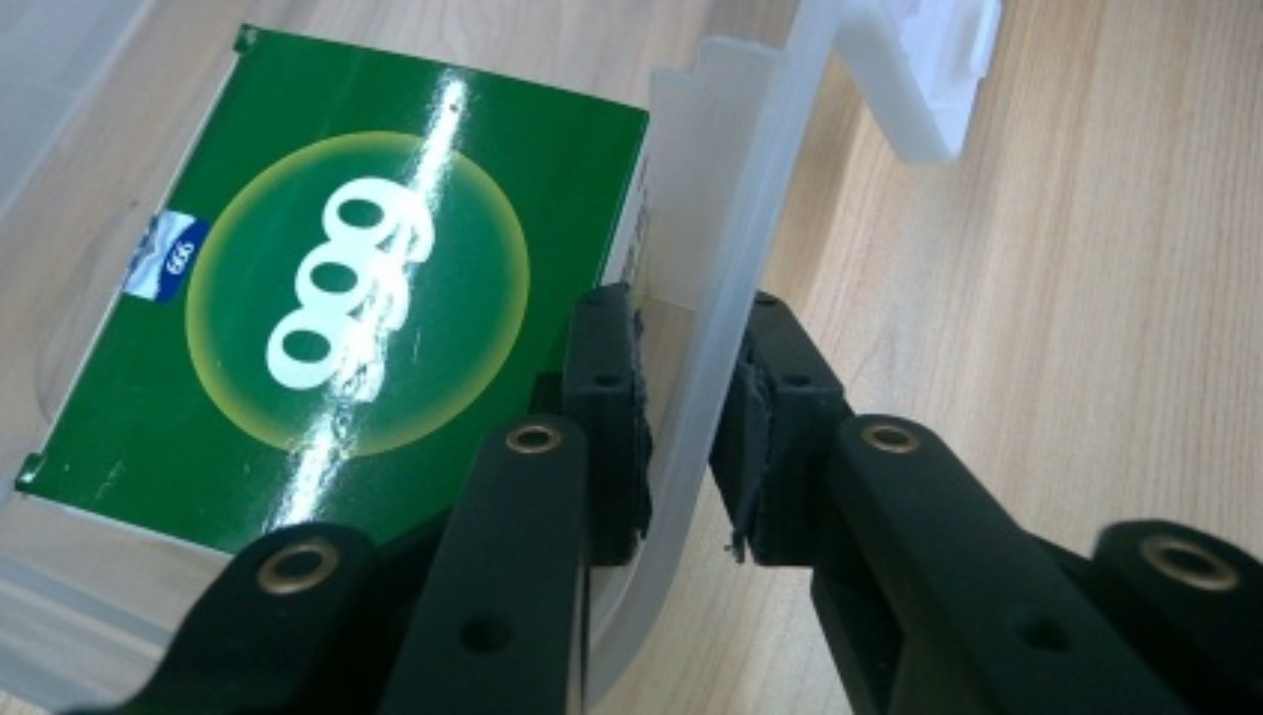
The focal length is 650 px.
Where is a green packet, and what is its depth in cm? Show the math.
Location: (391, 224)
Edge pixels: (234, 550), (472, 73)
Apparent size = √((472 - 234)² + (550 - 73)²) = 533 px
Real size ≈ 8.5 cm
Depth = focal length · real size / apparent size = 650 · 8.5 / 533 = 10.4 cm
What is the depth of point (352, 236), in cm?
10.7
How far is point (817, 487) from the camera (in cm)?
8.5
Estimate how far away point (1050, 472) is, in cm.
16.7
